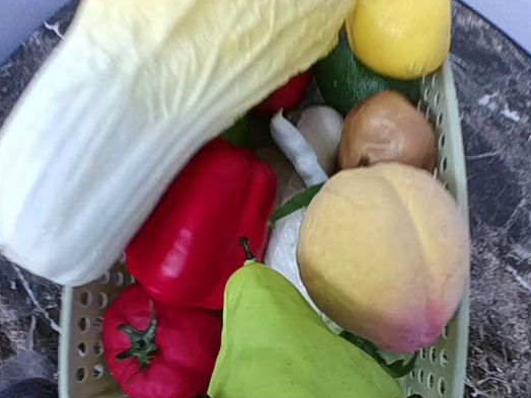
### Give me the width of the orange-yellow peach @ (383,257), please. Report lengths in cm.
7.2

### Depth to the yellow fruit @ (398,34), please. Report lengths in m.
0.154

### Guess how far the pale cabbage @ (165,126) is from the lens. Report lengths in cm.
11.0

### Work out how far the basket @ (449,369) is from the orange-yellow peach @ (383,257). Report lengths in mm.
77

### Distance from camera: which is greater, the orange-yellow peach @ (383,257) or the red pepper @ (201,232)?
red pepper

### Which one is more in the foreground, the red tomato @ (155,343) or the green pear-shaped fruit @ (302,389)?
green pear-shaped fruit

